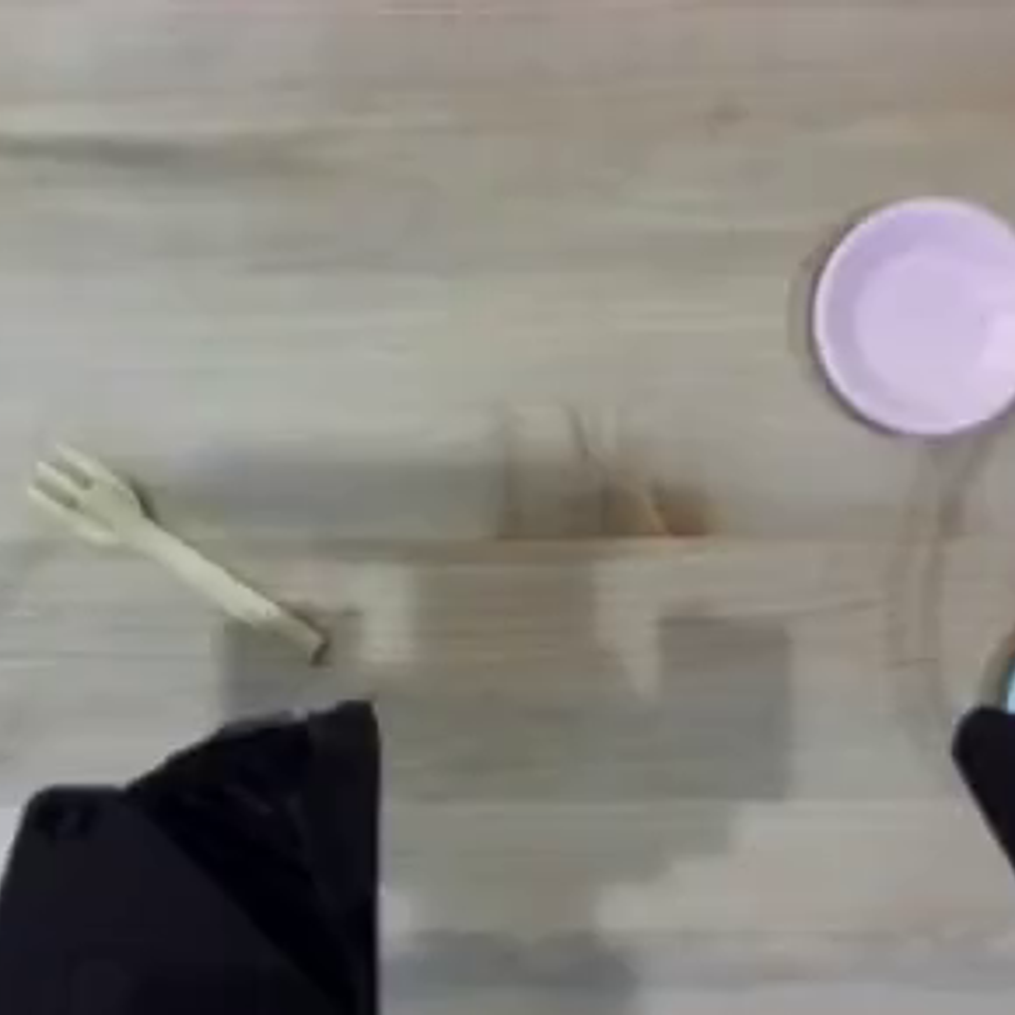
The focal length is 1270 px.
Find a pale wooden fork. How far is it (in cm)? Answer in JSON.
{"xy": [78, 491], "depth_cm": 43.2}
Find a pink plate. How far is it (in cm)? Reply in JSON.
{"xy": [932, 316], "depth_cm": 43.5}
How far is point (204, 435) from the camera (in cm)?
43.3
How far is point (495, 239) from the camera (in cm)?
43.4
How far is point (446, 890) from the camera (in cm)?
44.1
